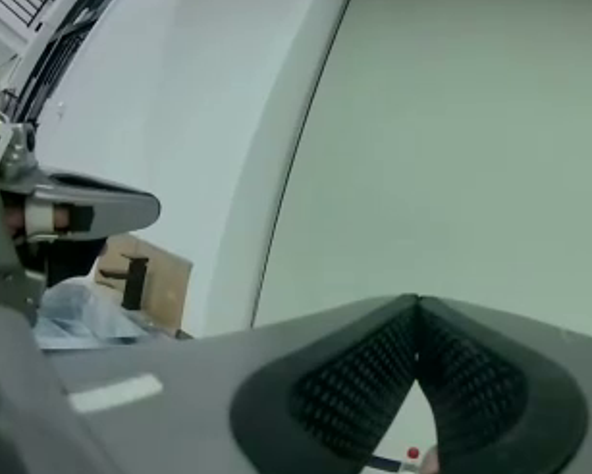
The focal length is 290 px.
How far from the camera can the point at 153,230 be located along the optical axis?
1168 mm

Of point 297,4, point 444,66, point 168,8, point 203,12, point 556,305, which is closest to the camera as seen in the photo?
point 556,305

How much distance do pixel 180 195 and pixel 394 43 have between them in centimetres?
104.2

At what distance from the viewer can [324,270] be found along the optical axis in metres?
1.02

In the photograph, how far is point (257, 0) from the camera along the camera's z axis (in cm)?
116.6

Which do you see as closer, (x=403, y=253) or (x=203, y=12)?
(x=403, y=253)

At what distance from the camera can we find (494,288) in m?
0.74

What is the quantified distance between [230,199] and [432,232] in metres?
0.65

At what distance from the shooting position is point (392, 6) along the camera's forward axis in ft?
3.33

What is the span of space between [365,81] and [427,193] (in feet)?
1.75

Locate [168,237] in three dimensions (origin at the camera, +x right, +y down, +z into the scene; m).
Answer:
(-0.458, 0.016, 1.119)

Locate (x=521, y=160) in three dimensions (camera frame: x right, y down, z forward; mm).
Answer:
(708, -217, 715)

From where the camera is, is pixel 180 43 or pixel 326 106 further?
pixel 180 43

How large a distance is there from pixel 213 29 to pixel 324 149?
2.872 feet

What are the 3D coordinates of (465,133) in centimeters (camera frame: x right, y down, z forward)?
(55.6, -33.5, 81.5)

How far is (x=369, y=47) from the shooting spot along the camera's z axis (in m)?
1.04

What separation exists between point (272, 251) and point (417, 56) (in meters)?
0.94

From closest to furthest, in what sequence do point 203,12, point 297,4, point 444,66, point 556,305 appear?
point 556,305 < point 444,66 < point 297,4 < point 203,12

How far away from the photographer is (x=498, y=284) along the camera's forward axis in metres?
0.74

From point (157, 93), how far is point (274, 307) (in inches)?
43.73

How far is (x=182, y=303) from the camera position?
1005 millimetres

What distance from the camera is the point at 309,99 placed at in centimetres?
114.0

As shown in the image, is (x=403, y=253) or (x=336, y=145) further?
(x=336, y=145)
